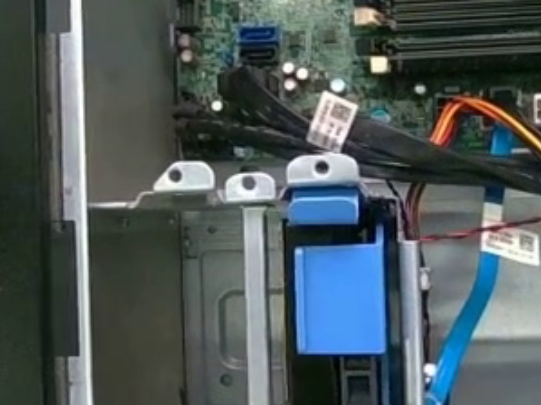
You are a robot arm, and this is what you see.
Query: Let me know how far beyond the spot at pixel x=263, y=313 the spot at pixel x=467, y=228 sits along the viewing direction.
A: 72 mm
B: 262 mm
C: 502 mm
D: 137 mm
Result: D
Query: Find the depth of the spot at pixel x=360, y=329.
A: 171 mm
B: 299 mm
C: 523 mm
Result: A
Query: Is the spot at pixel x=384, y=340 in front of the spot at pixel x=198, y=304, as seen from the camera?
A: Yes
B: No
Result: A
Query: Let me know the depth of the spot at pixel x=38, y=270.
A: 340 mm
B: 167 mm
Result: B
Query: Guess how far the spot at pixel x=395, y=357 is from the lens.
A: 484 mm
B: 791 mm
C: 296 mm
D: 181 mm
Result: D
